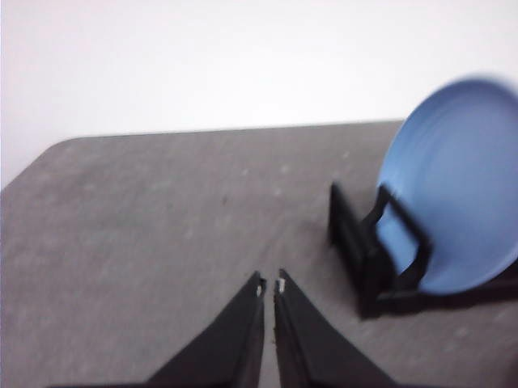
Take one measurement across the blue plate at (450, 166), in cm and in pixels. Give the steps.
Real size: about 19.4 cm
Edge pixels: (447, 86), (447, 293)
Apparent size = 293 - 86 = 207 px
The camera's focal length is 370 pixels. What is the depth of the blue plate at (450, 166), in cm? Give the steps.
Distance = focal length * real size / apparent size = 370 * 19.4 / 207 = 34.7 cm
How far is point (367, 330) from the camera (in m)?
0.319
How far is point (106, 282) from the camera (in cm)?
38.3
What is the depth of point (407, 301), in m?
0.325
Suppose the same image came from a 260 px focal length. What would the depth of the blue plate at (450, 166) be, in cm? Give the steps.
Distance = focal length * real size / apparent size = 260 * 19.4 / 207 = 24.4 cm
